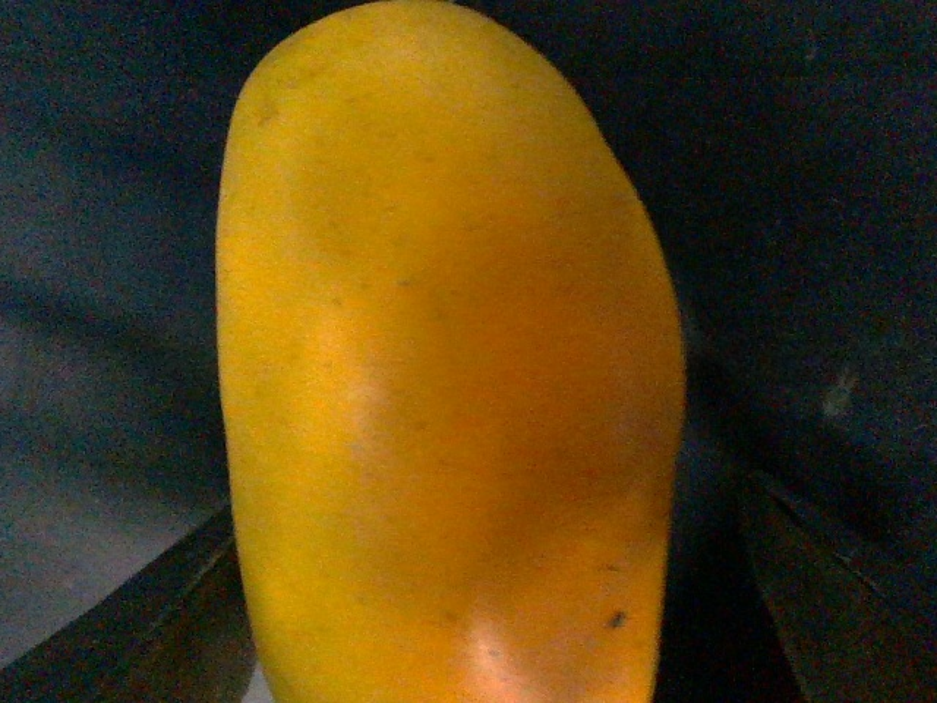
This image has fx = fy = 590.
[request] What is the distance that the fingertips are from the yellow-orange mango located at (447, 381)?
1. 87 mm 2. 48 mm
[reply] 2
